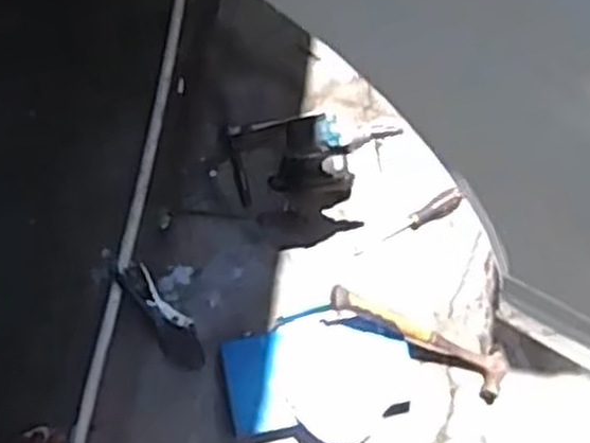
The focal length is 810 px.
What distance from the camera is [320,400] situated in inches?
52.09

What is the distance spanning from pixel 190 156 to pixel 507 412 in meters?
0.69

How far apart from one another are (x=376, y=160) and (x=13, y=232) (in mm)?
646

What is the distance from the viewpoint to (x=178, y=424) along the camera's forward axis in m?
1.32

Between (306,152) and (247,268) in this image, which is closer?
(306,152)

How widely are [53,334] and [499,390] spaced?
73.7cm

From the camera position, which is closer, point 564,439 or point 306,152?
point 306,152

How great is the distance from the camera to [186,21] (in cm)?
144.9

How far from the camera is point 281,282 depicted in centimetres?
139.2

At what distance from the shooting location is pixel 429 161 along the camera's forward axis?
4.692 ft

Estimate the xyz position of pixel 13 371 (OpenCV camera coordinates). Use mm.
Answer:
(-453, 240, 1319)

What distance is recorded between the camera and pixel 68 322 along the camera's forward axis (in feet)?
4.44

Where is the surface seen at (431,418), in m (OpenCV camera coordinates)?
(0.222, 0.318, 1.344)

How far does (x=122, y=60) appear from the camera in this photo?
148.4 centimetres

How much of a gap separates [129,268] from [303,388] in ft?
1.16

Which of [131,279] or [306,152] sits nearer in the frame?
[306,152]

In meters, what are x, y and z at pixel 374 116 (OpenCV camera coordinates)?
(0.144, -0.192, 1.469)

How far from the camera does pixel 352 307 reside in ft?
4.27

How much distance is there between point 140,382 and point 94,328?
11.8 cm

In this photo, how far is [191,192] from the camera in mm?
1426

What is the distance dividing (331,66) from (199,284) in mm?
452
